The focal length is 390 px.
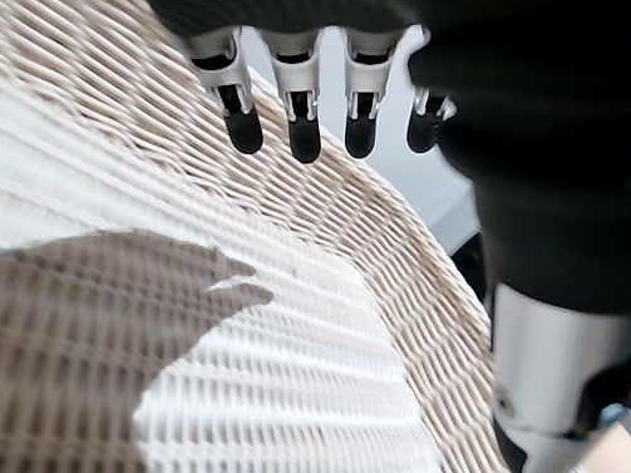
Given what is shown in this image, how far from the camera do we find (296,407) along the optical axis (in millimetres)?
160

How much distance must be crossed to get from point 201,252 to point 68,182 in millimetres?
59

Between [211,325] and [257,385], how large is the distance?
30 millimetres

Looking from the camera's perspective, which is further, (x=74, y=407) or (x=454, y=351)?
(x=454, y=351)

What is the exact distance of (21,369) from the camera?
3.88 inches

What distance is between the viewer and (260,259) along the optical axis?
0.21 meters

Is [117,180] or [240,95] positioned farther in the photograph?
[117,180]

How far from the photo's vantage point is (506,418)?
0.08 m

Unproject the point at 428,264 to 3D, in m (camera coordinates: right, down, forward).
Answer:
(0.081, 0.020, 0.282)

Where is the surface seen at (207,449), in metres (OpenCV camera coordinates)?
(-0.034, 0.067, 0.120)

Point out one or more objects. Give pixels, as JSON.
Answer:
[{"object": "wicker basket", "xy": [90, 311]}]

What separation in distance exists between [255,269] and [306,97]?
3.88 inches

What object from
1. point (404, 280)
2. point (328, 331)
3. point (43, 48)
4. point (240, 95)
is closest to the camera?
point (240, 95)

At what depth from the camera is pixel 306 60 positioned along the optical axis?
114 millimetres

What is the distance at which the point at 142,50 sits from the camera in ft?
0.59

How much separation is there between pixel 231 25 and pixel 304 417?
14.1cm

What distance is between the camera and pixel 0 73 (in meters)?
0.16

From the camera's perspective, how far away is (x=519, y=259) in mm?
58
